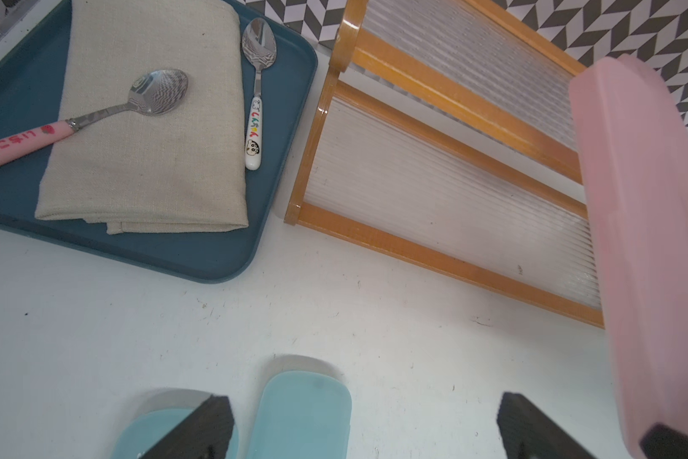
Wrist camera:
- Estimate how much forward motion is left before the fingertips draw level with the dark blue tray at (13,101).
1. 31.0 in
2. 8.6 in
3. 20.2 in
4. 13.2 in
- 2.
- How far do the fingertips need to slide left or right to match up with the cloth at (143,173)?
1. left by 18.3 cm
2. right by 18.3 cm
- 1.
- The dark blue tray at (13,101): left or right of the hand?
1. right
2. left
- 2.
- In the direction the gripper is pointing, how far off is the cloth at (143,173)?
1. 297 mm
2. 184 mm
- 2.
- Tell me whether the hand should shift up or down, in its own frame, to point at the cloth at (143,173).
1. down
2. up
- 2.
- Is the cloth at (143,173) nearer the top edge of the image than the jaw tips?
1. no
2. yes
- 2.
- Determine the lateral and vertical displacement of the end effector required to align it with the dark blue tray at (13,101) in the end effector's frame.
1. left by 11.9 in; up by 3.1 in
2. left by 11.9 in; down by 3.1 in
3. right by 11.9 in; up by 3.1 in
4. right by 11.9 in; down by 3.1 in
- 1.
